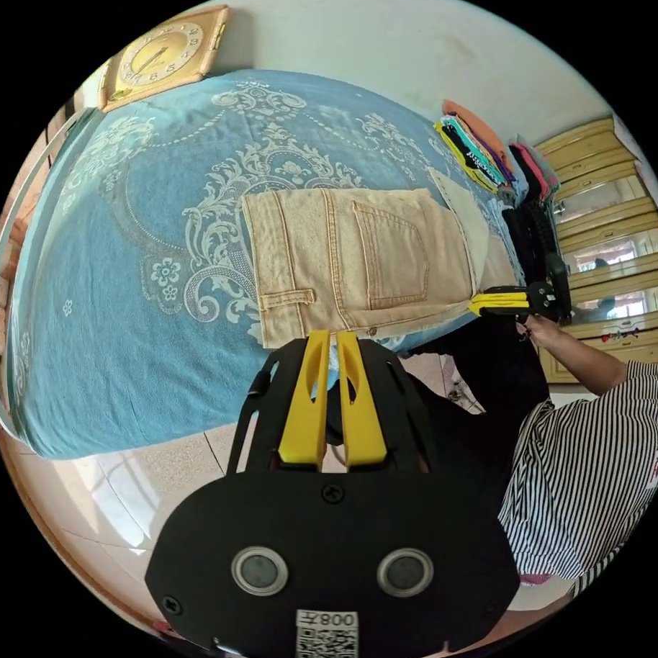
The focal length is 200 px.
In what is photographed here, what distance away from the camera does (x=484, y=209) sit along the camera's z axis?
0.796 meters

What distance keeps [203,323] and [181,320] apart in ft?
0.121

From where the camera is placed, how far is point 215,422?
27.2 centimetres

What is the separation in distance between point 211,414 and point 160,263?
0.264 metres

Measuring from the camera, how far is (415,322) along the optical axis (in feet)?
1.353

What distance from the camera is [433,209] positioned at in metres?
0.528

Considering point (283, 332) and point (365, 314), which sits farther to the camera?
point (365, 314)

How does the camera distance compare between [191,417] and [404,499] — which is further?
[191,417]

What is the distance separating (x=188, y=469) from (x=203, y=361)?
3.251 feet

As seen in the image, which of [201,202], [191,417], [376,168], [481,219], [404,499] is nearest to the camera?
[404,499]

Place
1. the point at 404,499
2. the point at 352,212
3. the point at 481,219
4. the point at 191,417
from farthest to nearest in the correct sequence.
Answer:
the point at 481,219, the point at 352,212, the point at 191,417, the point at 404,499

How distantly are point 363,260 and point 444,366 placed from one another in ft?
4.764

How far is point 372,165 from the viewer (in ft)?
1.620

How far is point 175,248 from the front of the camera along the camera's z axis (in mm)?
273

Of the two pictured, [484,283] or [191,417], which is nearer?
[191,417]

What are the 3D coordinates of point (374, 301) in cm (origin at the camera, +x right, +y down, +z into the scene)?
(8.8, -5.4, 38.2)

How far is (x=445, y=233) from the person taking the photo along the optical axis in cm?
54.1

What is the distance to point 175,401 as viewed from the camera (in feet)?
0.799

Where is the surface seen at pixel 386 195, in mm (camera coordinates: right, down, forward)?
(143, -343, 444)

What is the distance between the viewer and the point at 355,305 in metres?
0.362

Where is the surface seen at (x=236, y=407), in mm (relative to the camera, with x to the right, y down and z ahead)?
(-145, 119, 282)

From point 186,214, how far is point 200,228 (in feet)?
0.161

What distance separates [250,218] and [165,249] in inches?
6.24
